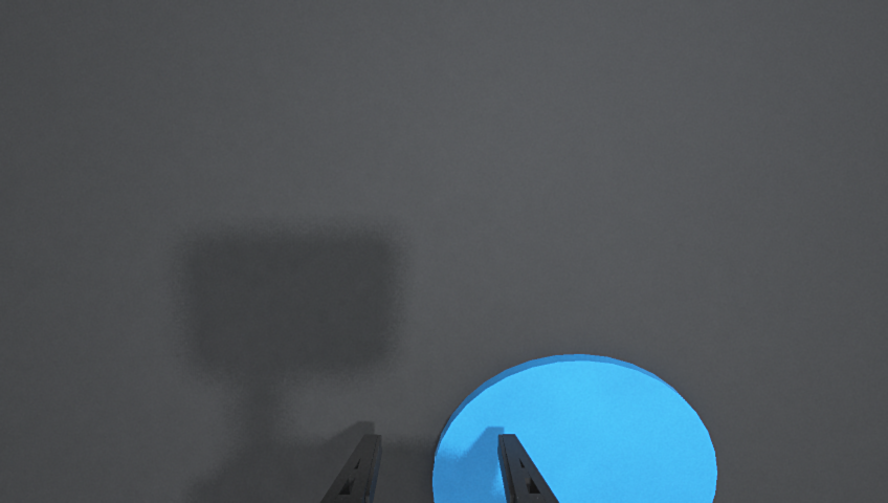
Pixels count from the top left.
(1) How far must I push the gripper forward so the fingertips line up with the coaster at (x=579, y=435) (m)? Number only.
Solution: 0.006
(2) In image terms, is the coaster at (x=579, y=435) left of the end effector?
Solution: no
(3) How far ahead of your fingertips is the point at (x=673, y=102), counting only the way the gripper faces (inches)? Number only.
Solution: 0.4
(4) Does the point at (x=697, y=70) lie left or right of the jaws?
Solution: right
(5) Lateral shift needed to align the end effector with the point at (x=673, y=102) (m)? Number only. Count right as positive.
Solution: +0.060
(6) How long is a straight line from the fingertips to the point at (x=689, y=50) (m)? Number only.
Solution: 0.124
